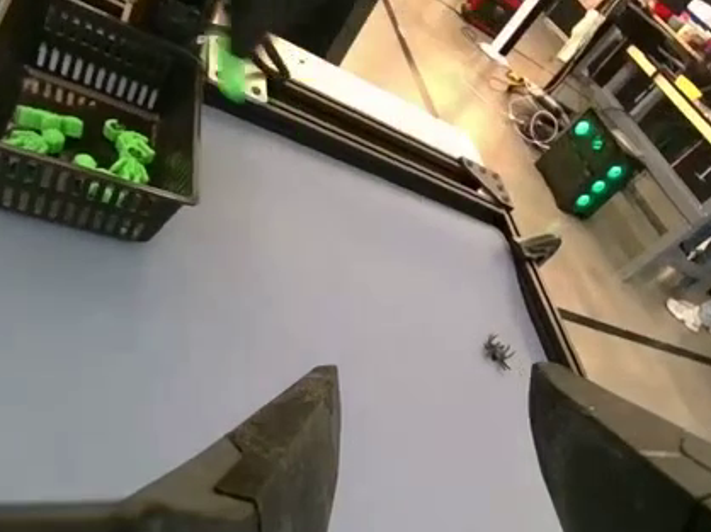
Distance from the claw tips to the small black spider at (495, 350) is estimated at 35.9 centimeters.
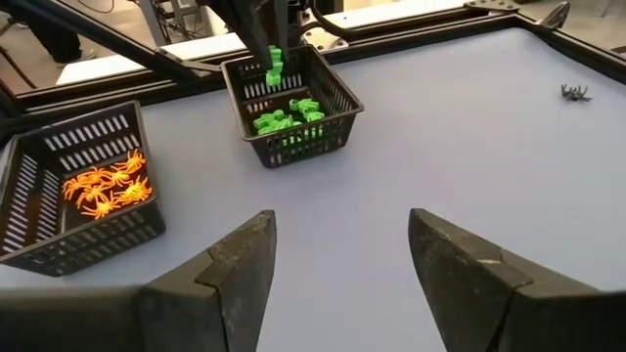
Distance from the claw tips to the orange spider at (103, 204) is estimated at 27.1 centimeters.
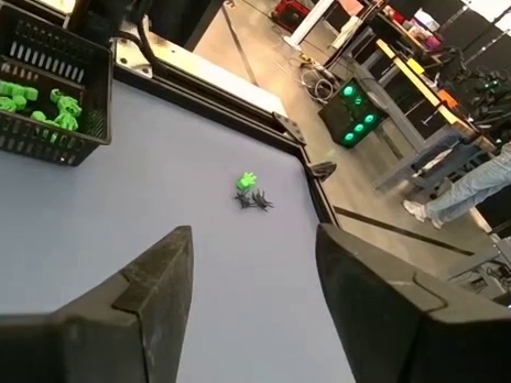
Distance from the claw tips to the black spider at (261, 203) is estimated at 36.0 centimeters.
